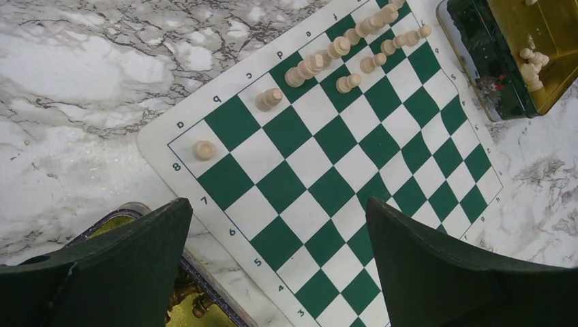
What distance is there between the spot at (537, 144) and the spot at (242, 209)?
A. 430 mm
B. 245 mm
A. 430 mm

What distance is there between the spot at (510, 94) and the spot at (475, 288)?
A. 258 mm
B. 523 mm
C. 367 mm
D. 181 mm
C. 367 mm

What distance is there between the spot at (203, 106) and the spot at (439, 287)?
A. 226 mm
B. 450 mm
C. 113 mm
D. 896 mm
A. 226 mm

